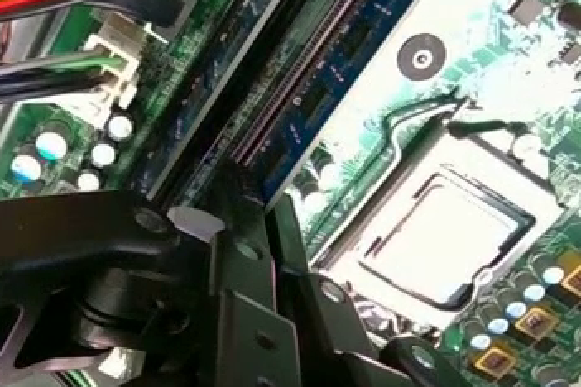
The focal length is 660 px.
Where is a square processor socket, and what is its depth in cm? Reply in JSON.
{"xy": [459, 210], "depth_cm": 18.0}
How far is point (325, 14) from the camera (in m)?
0.15
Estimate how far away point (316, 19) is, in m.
0.15
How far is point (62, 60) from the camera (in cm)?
13.0
